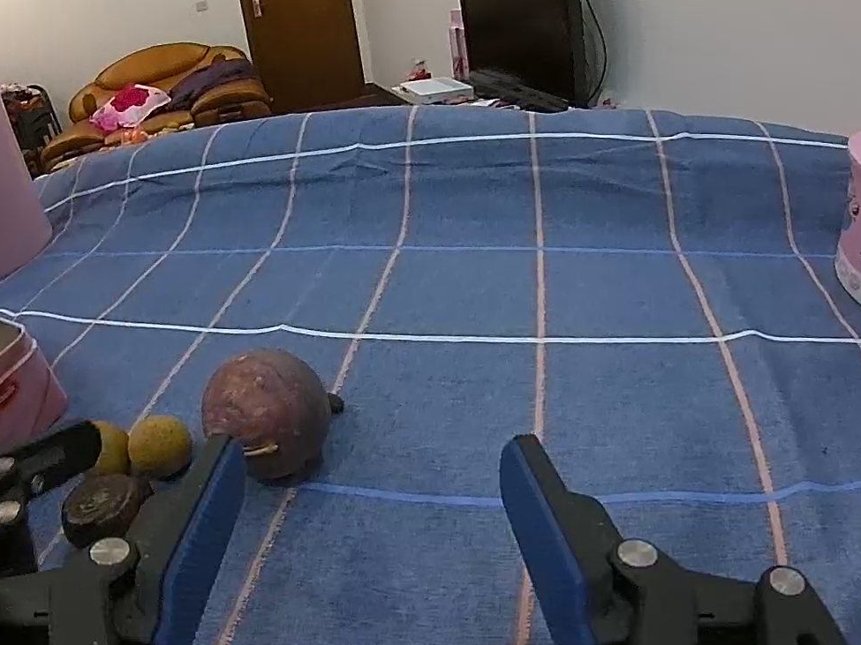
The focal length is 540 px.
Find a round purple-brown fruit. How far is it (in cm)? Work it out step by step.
Pixel: (267, 399)
Opposite edges: (220, 366), (319, 455)
Apparent span = sqrt((319 - 220)^2 + (455 - 366)^2) = 133 px
Real span ≈ 4.8 cm
Distance = focal length * real span / apparent span = 540 * 4.8 / 133 = 19.5 cm
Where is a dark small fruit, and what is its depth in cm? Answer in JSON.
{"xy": [105, 503], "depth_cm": 16.9}
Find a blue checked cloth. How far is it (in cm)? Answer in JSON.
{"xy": [615, 283], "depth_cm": 27.4}
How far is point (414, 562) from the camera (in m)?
0.161
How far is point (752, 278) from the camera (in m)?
0.255
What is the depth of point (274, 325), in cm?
28.9
